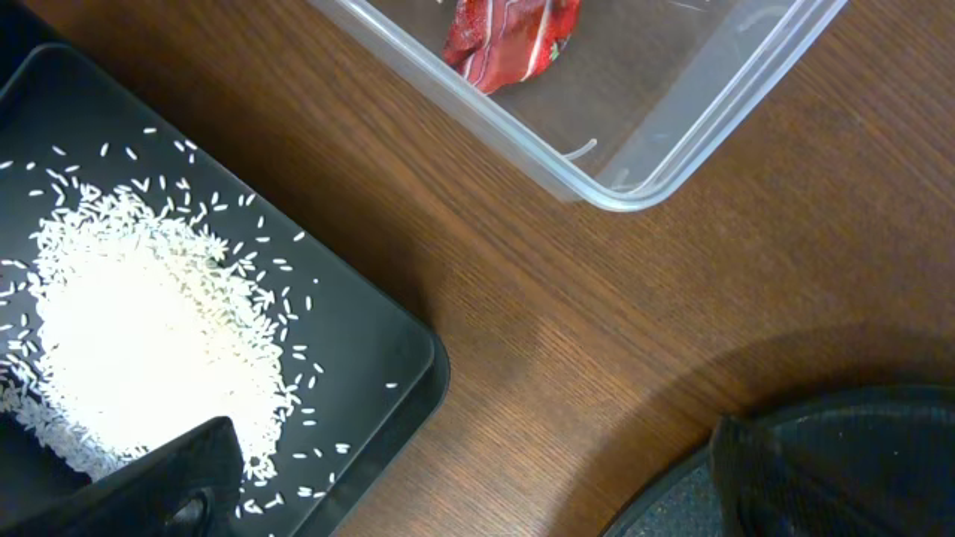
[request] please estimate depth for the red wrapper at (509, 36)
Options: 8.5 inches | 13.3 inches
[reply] 8.5 inches
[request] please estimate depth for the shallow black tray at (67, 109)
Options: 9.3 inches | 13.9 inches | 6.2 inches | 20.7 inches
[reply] 9.3 inches
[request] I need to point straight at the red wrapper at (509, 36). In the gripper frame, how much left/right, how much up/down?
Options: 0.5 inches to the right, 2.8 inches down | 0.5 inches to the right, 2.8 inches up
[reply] 0.5 inches to the right, 2.8 inches up
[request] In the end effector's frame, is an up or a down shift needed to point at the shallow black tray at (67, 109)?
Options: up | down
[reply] up
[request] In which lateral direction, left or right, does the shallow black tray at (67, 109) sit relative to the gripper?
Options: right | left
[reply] left
